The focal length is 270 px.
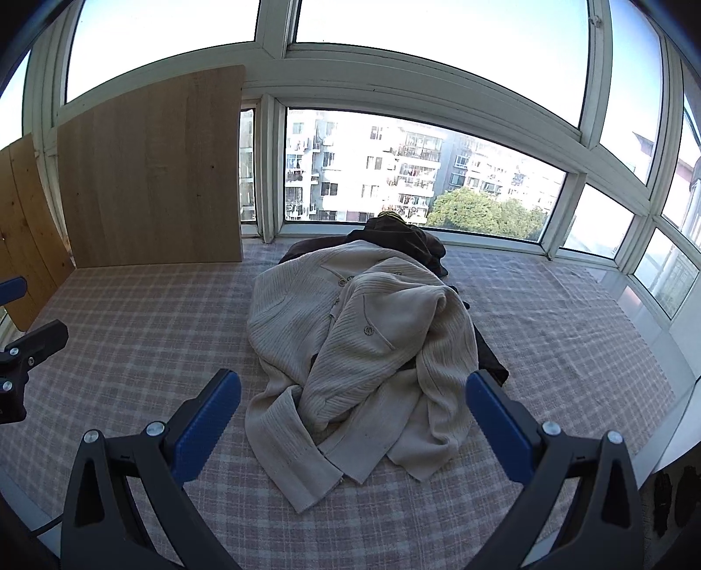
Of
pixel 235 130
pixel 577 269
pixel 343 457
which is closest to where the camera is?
pixel 343 457

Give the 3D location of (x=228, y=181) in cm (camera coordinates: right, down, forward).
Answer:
(-23.2, -20.9, 44.1)

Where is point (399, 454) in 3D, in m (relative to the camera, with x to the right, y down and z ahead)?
(0.056, 0.187, 0.265)

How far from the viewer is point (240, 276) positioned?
0.498 meters

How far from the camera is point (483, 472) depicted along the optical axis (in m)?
0.252

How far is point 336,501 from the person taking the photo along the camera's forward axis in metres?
0.225

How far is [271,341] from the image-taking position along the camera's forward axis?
12.89 inches

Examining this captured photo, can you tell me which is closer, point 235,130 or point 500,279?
point 235,130

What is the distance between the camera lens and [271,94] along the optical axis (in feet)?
1.285

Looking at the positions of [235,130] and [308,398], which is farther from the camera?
[235,130]

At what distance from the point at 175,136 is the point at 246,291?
1.128 feet

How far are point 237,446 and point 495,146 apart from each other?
81.0 cm

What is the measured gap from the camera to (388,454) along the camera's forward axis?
0.882 feet

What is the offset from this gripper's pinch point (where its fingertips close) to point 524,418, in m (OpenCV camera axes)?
(0.055, 0.005, -0.062)

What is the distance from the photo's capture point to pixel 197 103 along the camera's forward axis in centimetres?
34.4

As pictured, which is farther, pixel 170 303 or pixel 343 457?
pixel 170 303

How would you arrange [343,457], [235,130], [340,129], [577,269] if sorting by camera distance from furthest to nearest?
1. [577,269]
2. [340,129]
3. [235,130]
4. [343,457]

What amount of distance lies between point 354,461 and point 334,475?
2.9cm

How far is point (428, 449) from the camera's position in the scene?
26.0 centimetres

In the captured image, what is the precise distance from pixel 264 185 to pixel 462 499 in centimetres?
63.1

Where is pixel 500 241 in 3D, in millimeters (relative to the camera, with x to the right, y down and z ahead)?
(453, -152, 719)

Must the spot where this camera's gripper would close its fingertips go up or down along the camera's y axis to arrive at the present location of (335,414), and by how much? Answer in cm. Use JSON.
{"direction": "down", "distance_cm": 10.1}

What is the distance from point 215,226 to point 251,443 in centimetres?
41.0

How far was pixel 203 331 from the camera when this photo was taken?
15.05 inches

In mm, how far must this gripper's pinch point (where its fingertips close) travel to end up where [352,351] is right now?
186

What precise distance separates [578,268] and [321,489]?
105.1 cm

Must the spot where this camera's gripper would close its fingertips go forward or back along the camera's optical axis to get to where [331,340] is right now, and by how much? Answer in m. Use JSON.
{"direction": "forward", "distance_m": 0.183}
